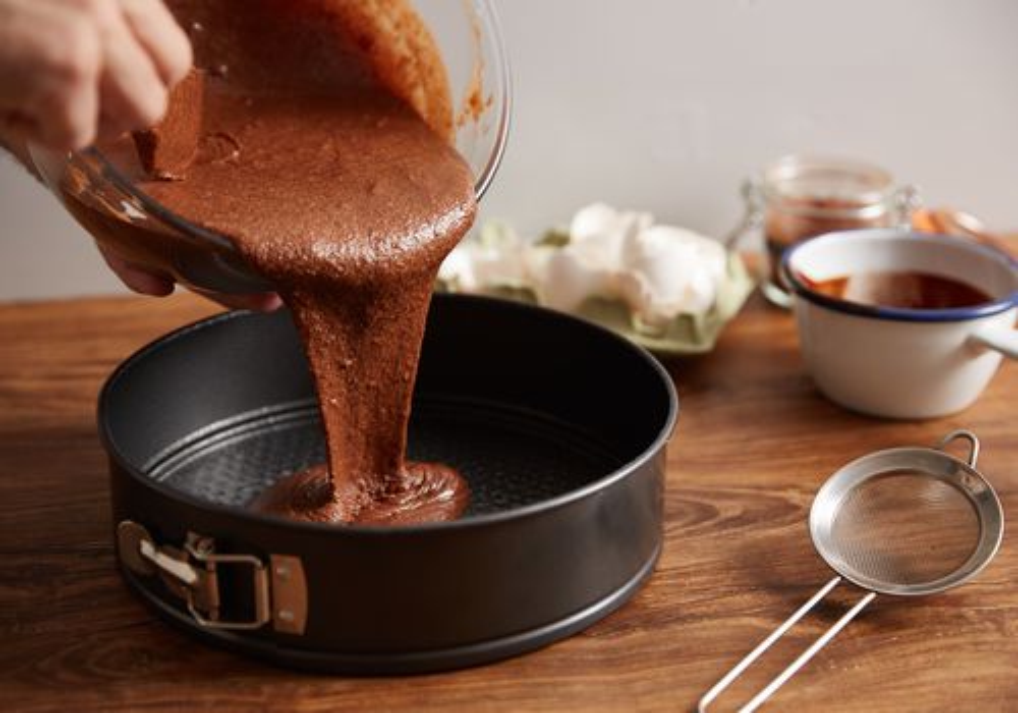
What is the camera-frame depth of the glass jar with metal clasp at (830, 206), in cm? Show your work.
Edge pixels: (759, 289), (912, 187)
True span across the view ≈ 9.2 cm
Apparent span = √((912 - 759)² + (289 - 187)²) = 184 px
Focal length ≈ 2280 px
Depth = focal length · true span / apparent span = 2280 · 9.2 / 184 = 114.0 cm
